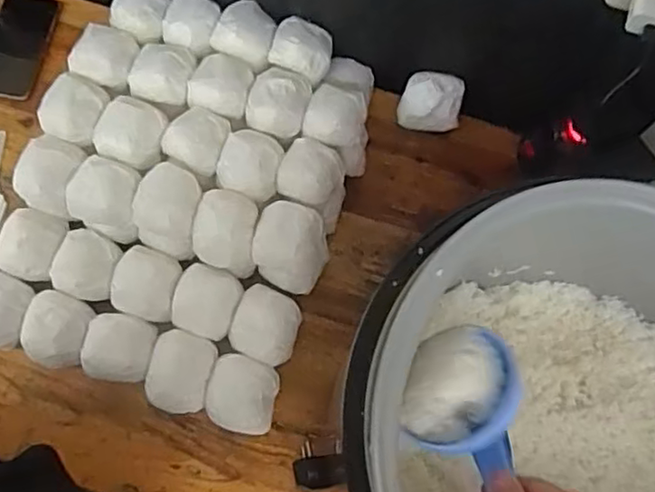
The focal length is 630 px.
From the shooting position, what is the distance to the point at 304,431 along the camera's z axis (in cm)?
72.2

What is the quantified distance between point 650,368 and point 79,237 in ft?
2.049

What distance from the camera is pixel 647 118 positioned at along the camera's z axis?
76.0 cm

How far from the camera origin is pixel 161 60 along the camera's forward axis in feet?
2.502

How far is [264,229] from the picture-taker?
0.703m

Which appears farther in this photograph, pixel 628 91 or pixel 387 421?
pixel 628 91

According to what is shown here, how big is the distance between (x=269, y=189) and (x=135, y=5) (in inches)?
11.76

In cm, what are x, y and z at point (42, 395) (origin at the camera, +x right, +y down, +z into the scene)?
(-32.2, 16.9, 71.6)

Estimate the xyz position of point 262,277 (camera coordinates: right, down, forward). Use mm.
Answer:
(-79, 38, 766)

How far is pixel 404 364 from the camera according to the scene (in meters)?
0.438

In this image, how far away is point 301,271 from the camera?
71.9cm

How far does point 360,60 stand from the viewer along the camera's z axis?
823 millimetres

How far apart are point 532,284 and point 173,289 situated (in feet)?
1.307

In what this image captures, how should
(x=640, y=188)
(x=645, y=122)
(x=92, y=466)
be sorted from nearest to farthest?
(x=640, y=188)
(x=92, y=466)
(x=645, y=122)

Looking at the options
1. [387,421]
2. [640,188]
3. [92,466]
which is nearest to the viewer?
[387,421]

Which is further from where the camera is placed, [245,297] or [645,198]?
[245,297]

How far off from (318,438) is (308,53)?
453 mm

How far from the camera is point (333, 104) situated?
73.6 centimetres

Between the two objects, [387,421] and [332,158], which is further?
[332,158]

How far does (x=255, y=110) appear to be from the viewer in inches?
29.42

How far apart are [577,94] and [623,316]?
283mm

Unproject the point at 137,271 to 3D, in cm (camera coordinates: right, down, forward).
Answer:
(-22.1, 3.0, 74.0)

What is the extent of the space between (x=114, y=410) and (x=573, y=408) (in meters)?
0.487
